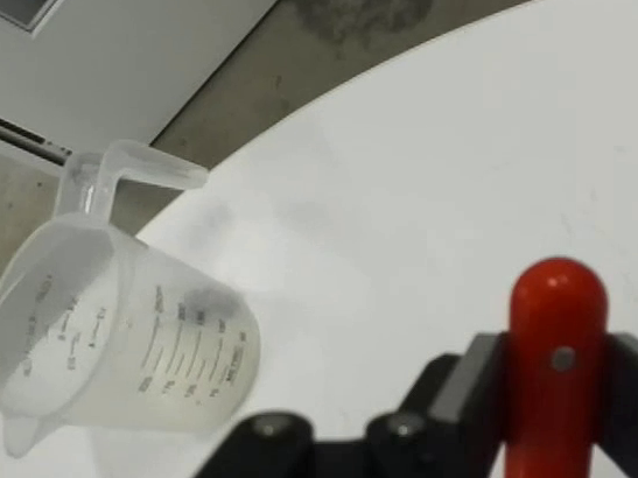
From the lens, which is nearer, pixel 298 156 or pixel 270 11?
pixel 298 156

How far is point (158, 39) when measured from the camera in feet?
5.30

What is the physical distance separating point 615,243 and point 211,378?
17.1cm

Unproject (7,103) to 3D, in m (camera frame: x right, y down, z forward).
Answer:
(-0.527, -0.229, 1.526)

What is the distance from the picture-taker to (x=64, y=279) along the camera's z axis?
1.152 feet

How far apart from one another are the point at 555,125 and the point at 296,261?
5.09 inches

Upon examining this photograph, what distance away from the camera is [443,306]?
1.058ft

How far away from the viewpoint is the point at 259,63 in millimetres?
1661

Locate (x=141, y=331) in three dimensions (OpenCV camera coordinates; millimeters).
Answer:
(-65, 35, 322)

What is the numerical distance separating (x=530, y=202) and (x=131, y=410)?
0.17m

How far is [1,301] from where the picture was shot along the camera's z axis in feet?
1.19

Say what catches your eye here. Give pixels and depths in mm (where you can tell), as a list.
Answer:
- spoon (558,303): 147 mm
- clear measuring cup (180,343)

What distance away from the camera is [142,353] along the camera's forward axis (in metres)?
0.33

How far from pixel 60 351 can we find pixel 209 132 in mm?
1344

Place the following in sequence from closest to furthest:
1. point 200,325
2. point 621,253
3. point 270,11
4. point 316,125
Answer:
1. point 621,253
2. point 200,325
3. point 316,125
4. point 270,11

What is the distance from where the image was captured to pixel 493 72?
0.34m

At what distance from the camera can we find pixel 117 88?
1.64m

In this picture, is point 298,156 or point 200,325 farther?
point 298,156
